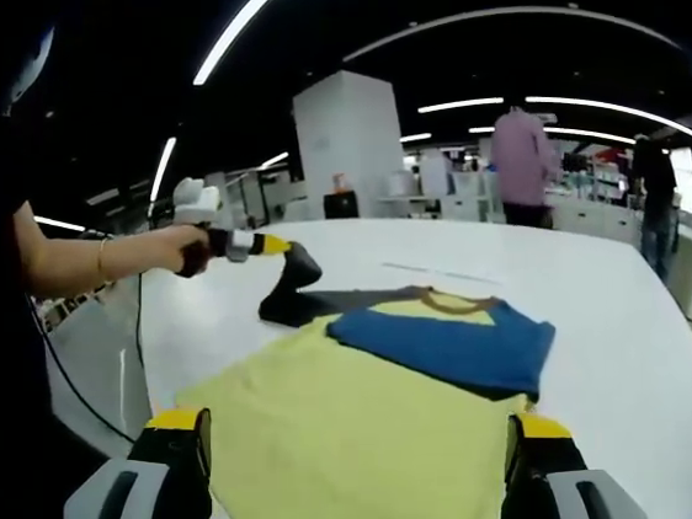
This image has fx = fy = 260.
For this image, determine the depth of point [399, 325].
(A) 16 centimeters
(B) 34 centimeters
(C) 75 centimeters
(D) 163 centimeters
(B) 34 centimeters
Give me the range from the camera to point [352, 210].
(A) 2250 centimeters
(B) 1147 centimeters
(C) 298 centimeters
(D) 585 centimeters
(C) 298 centimeters
depth of point [308, 246] relative to point [344, 469], how much more
(A) 172 centimeters
(B) 764 centimeters
(C) 362 centimeters
(D) 82 centimeters
(D) 82 centimeters
